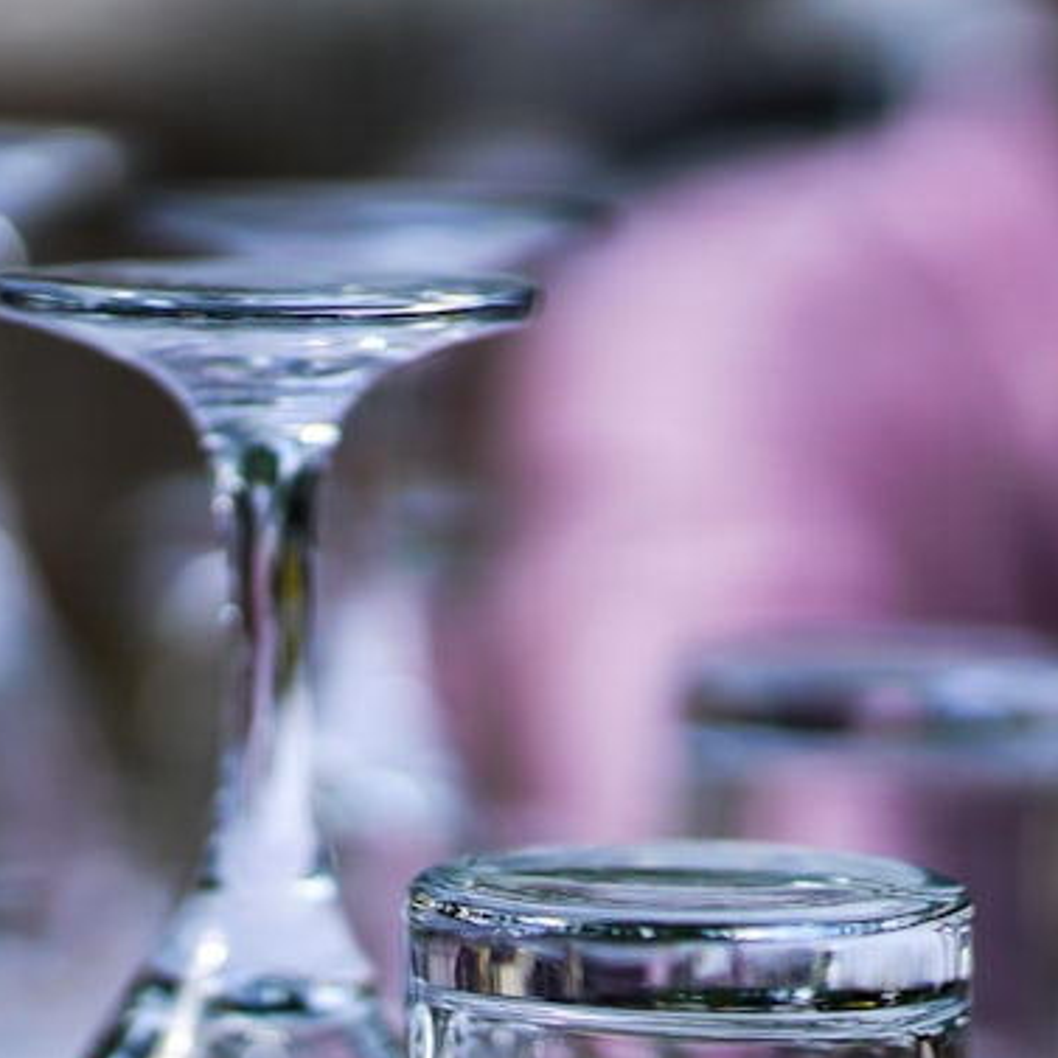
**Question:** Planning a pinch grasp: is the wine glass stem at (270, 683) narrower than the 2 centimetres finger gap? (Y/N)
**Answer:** Y

